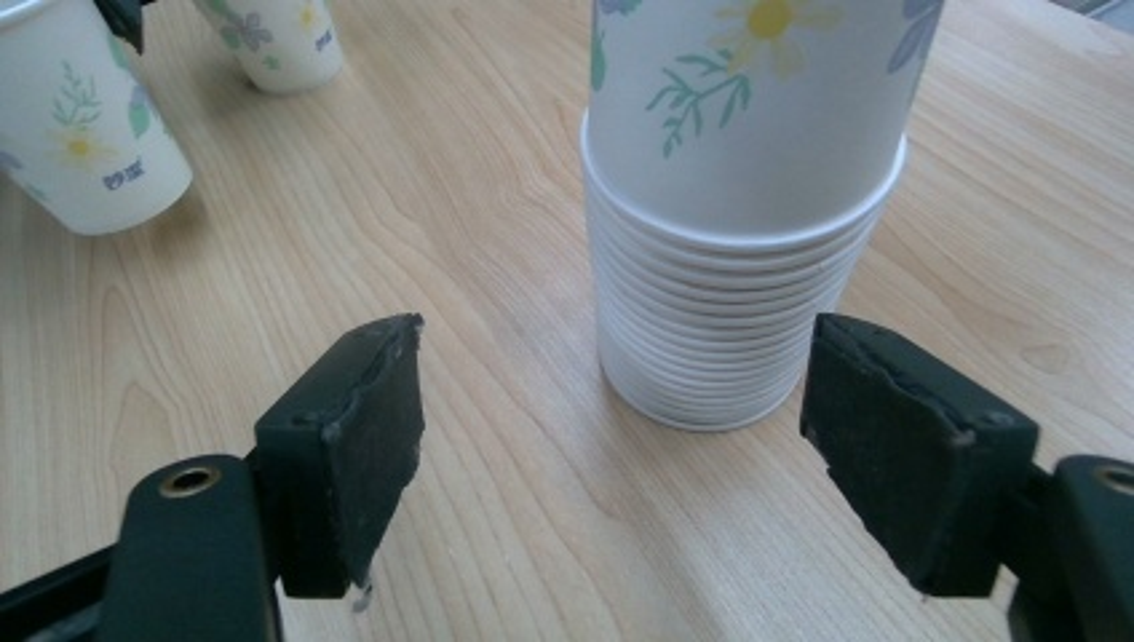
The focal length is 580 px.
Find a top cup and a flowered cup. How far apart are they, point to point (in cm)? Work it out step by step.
Top cup: pixel (752, 89), depth ≈ 9.2 cm
Flowered cup: pixel (92, 156), depth ≈ 21.3 cm
Gap across the image ≈ 20.6 cm
Depth gap = 21.3 − 9.2 = 12.1 cm
Distance = √(gap across the image² + depth gap²) = √(20.6² + 12.1²) = 23.9 cm
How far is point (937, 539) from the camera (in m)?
0.07
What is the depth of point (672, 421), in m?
0.19
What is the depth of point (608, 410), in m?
0.20
